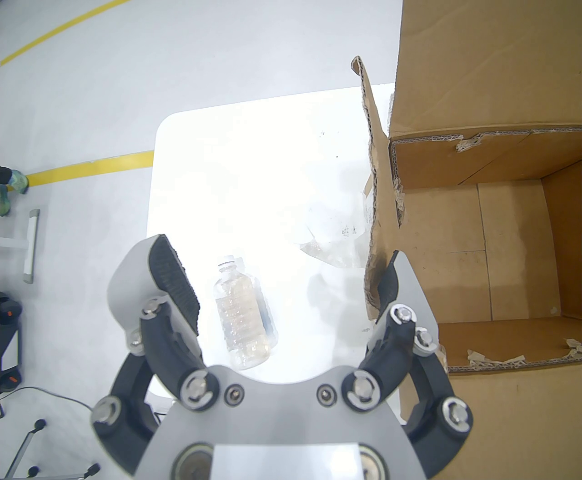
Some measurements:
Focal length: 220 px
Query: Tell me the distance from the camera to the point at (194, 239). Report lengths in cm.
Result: 43.0 cm
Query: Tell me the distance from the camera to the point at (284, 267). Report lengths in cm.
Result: 39.1 cm
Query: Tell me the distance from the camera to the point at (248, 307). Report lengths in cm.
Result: 37.7 cm
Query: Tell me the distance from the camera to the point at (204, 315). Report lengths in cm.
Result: 40.7 cm
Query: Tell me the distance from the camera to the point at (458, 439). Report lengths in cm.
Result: 5.9 cm
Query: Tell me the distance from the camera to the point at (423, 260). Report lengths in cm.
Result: 34.8 cm
